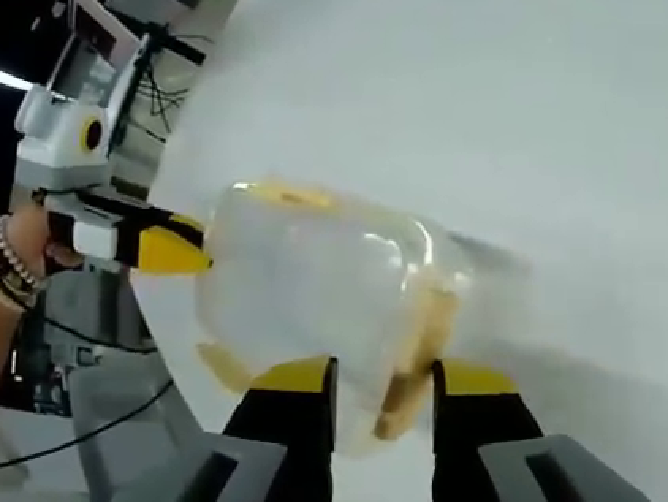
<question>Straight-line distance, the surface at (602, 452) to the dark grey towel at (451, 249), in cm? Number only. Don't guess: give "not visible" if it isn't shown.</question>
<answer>not visible</answer>
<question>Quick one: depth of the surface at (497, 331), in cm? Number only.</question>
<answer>15.9</answer>
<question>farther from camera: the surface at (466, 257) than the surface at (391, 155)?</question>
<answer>Nope</answer>
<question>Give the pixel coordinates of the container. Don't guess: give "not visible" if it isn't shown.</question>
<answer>(315, 281)</answer>
